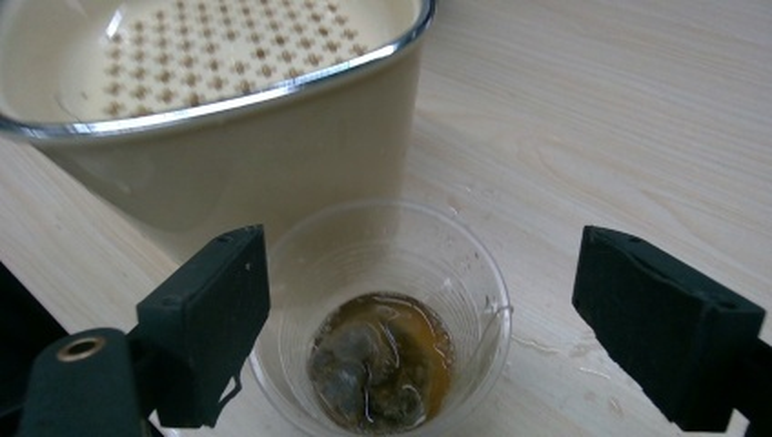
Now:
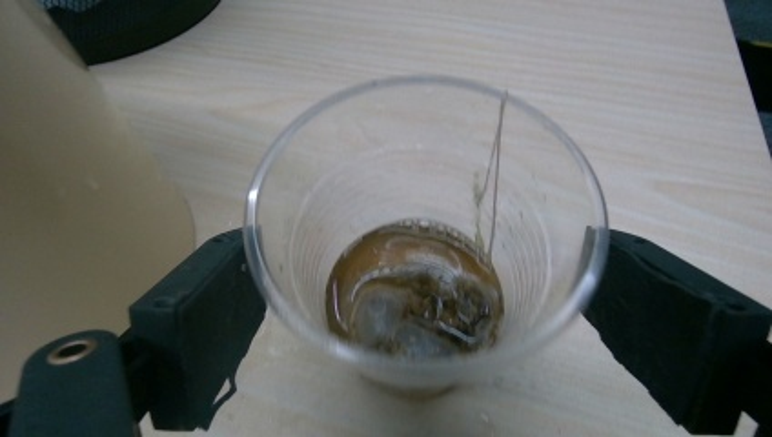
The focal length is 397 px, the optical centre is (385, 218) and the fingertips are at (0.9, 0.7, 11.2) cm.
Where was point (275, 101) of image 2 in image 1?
[469, 114]
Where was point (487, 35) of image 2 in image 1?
[661, 98]
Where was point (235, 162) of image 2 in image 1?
[433, 157]
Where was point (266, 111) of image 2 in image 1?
[461, 122]
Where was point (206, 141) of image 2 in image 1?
[412, 134]
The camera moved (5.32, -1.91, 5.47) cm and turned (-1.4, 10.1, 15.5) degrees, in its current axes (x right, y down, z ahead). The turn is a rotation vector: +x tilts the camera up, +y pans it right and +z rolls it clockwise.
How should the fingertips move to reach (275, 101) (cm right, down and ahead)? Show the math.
Same point in image 1: (469, 114)
Lens distortion: small
Corrected for the turn = (469, 114) rotated by (1.4, -10.1, -15.5) degrees = (367, 96)
Disparity in x = 367 − 275 = 92 px
Pixels from centre = 367 − 385 = -18 px
Depth = (focal length × move right − pixels from centre × move ahead) ÷ disparity = (397 × 5.32 − (-18) × 5.47) ÷ 92 = (2112.04 − (-98.46)) ÷ 92 = 2210.5 ÷ 92 = 24.0 cm
Right of the camera = (x − centre x) × depth ÷ focal length = (275 − 385) × 24.0 ÷ 397 = -6.6 cm
Down from the camera = (y − centre y) × depth ÷ focal length = (101 − 218) × 24.0 ÷ 397 = -7.1 cm
Offset = (right, down, depth) − fingertips = (-6.6, -7.1, 24.0) − (0.9, 0.7, 11.2) = (-7.5, -7.8, 12.8) cm
Would the fingertips close on that exact spot? no
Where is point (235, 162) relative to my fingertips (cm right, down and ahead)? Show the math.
Same point in image 1: (433, 157)
Lens distortion: small
Corrected for the turn = (433, 157) rotated by (1.4, -10.1, -15.5) degrees = (344, 146)
Disparity in x = 344 − 235 = 109 px
Pixels from centre = 344 − 385 = -41 px
Depth = (focal length × move right − pixels from centre × move ahead) ÷ disparity = (397 × 5.32 − (-41) × 5.47) ÷ 109 = (2112.04 − (-224.27)) ÷ 109 = 2336.31 ÷ 109 = 21.4 cm
Right of the camera = (x − centre x) × depth ÷ focal length = (235 − 385) × 21.4 ÷ 397 = -8.1 cm
Down from the camera = (y − centre y) × depth ÷ focal length = (162 − 218) × 21.4 ÷ 397 = -3.0 cm
Offset = (right, down, depth) − fingertips = (-8.1, -3.0, 21.4) − (0.9, 0.7, 11.2) = (-9.0, -3.7, 10.2) cm
Would the fingertips close on that exact spot? no
